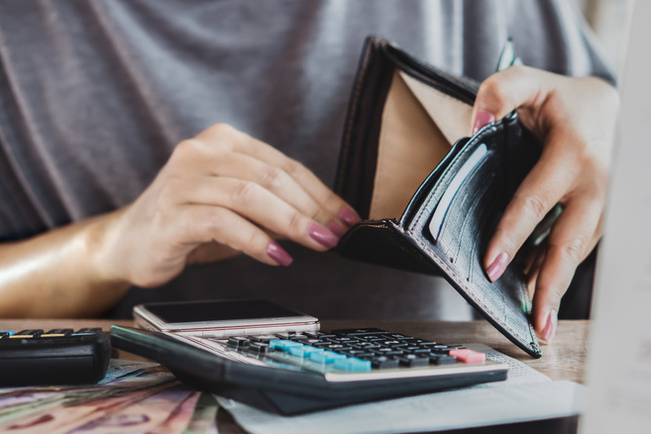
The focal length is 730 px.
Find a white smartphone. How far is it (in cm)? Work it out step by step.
Position in the image: (223, 317)
Edges: (134, 315), (318, 323)
Span in the image = sqrt((318 - 134)^2 + (323 - 315)^2) = 184 px
True span ≈ 9.1 cm
Distance from the camera = focal length * true span / span in the image = 730 * 9.1 / 184 = 36.1 cm
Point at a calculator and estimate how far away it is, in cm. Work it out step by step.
Position in the image: (310, 365)
Edges: (114, 344), (506, 371)
Span in the image = sqrt((506 - 114)^2 + (371 - 344)^2) = 393 px
True span ≈ 14.6 cm
Distance from the camera = focal length * true span / span in the image = 730 * 14.6 / 393 = 27.1 cm
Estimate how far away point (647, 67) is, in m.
0.207
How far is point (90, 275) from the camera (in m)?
0.506
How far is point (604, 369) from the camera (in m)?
0.209
